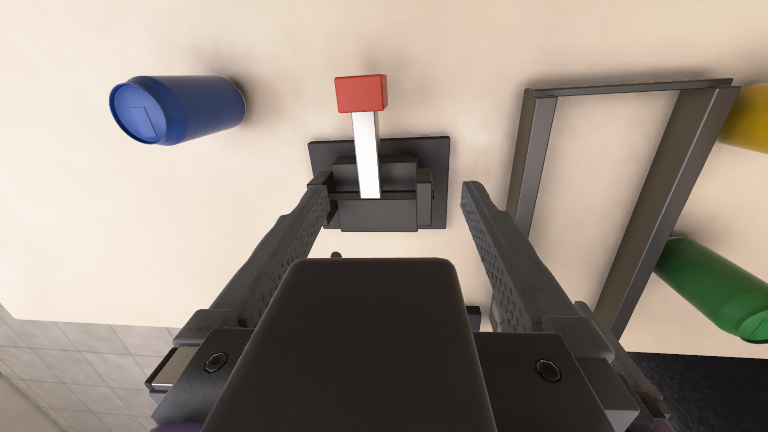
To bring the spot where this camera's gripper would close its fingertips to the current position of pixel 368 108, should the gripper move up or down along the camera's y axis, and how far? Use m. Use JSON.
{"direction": "up", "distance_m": 0.078}

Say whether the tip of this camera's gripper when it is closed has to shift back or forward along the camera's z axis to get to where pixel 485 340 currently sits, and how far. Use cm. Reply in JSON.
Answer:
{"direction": "back", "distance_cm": 10.9}

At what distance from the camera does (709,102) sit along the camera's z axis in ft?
0.811

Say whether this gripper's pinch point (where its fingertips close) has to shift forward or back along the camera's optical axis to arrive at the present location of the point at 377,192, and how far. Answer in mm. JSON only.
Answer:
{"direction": "forward", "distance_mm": 107}

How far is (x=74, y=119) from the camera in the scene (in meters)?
0.363

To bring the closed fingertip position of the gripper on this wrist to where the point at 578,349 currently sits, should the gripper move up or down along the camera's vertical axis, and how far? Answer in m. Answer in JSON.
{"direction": "down", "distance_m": 0.045}

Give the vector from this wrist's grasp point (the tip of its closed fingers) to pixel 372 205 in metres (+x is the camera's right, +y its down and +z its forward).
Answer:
(-0.019, 0.000, 0.151)

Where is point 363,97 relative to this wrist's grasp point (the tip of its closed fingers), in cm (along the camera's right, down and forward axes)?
(-2.3, -8.6, 5.9)

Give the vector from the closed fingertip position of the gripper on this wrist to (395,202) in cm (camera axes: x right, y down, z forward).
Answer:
(0.7, -0.3, 14.6)

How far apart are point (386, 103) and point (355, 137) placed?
4.2 centimetres

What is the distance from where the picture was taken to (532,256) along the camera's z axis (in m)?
0.098

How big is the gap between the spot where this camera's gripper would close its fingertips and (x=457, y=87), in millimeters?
195

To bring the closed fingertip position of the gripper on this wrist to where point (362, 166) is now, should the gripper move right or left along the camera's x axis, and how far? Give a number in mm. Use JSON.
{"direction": "left", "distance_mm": 27}

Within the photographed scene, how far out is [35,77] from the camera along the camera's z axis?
1.125ft

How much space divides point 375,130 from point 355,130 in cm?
1.8

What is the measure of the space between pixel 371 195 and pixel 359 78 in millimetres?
107

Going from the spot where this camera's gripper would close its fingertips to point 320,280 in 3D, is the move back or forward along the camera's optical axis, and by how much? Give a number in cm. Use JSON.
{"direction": "back", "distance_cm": 12.2}

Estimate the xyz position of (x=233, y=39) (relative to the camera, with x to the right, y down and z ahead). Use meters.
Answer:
(-0.165, -0.193, 0.299)

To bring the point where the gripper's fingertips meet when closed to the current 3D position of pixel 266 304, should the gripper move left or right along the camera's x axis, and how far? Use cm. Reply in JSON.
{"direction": "left", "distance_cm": 4.6}

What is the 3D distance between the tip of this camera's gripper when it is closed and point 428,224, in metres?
0.116
